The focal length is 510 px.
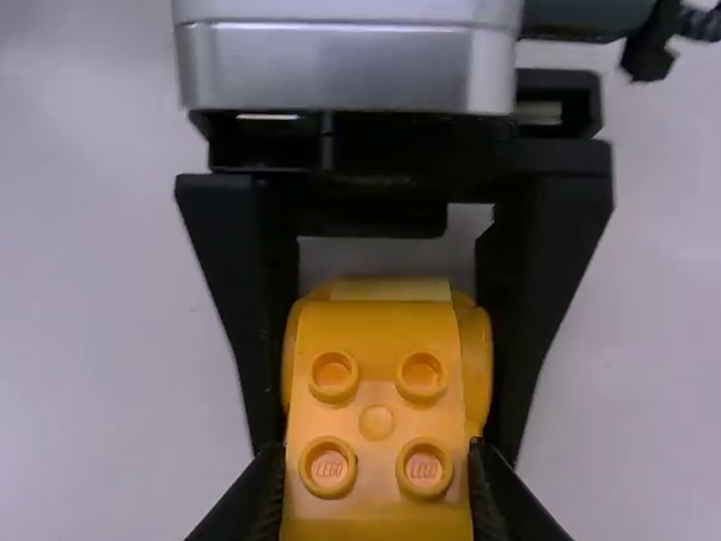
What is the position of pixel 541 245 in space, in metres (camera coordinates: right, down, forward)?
(0.041, -0.006, 0.113)

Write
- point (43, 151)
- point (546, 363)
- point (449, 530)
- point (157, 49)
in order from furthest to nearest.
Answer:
point (157, 49)
point (43, 151)
point (546, 363)
point (449, 530)

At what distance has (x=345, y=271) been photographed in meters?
0.186

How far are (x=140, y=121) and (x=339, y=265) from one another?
0.410ft

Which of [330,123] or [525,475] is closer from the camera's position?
[330,123]

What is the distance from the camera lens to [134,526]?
138 mm

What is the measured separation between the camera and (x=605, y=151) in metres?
0.112

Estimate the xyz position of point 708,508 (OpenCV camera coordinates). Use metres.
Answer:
(0.099, 0.068, 0.138)

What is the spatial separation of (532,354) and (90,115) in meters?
0.226

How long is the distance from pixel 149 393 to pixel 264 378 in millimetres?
60

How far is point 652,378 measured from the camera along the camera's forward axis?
160mm

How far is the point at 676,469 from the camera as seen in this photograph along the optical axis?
0.473ft

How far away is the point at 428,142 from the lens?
11.4cm

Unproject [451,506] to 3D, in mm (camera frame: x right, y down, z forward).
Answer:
(15, 38, 80)

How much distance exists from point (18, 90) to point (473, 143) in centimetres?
24.5

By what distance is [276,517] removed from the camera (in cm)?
7.8

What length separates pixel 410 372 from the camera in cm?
9.1

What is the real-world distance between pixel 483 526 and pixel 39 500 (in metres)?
0.134

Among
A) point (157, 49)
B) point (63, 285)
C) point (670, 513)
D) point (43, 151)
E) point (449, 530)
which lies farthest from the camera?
point (157, 49)

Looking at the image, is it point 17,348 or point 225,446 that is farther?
point 17,348

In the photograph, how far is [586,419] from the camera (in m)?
0.153

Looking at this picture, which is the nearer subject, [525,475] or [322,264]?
[525,475]
